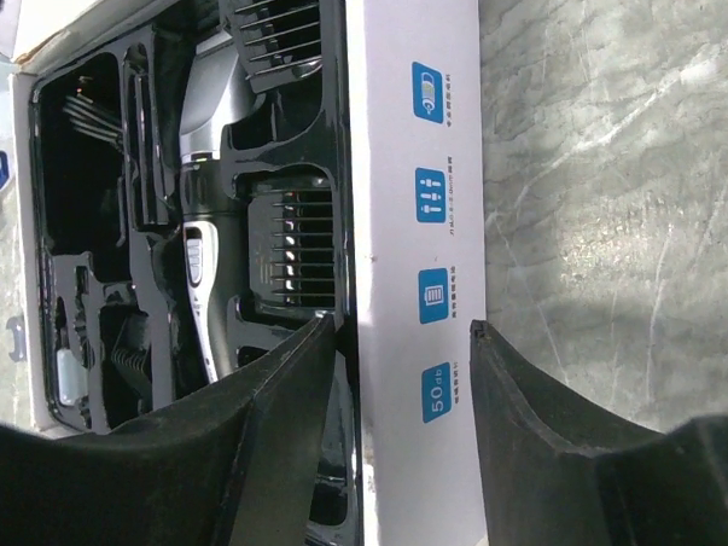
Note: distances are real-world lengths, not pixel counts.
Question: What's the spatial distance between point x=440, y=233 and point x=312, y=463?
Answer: 0.071 m

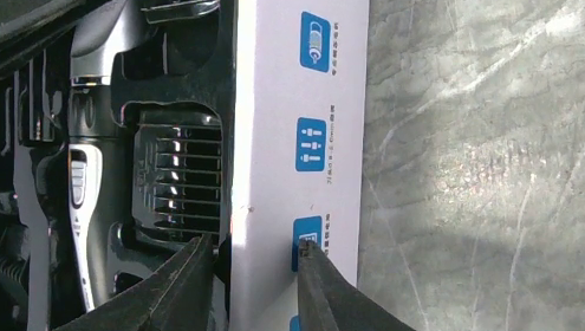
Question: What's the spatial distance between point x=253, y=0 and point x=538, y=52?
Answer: 0.081 m

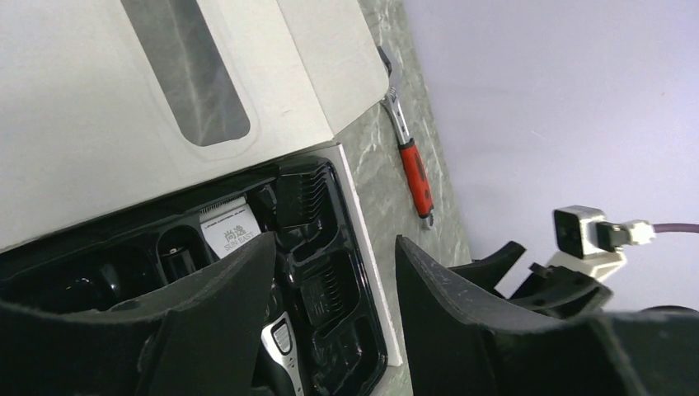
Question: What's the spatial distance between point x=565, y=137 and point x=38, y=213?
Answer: 0.605 m

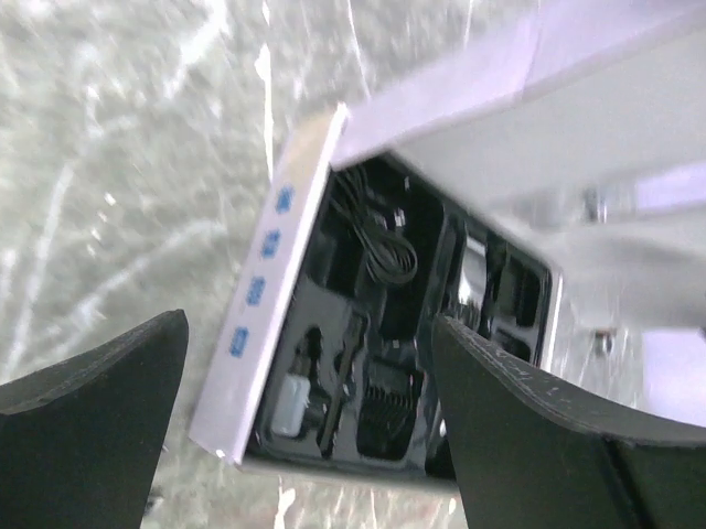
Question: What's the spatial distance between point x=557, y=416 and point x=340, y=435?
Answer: 0.220 m

